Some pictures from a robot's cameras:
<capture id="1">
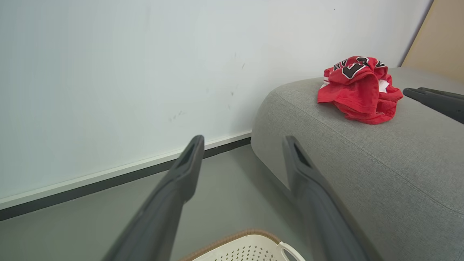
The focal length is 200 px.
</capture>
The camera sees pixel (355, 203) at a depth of 37 centimetres.
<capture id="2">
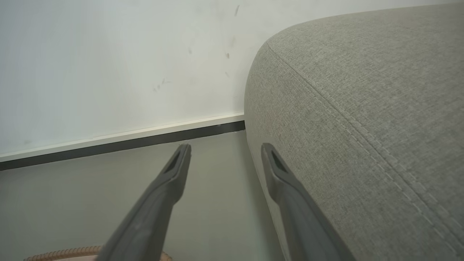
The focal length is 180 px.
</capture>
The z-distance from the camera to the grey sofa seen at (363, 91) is 13 centimetres.
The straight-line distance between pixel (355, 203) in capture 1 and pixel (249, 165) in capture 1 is 41 centimetres.
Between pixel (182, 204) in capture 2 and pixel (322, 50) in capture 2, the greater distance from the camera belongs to pixel (182, 204) in capture 2.
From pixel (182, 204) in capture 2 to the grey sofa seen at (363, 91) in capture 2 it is 42 centimetres.
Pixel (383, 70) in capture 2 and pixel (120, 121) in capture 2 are 59 centimetres apart.
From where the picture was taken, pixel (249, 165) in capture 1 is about 74 centimetres away.
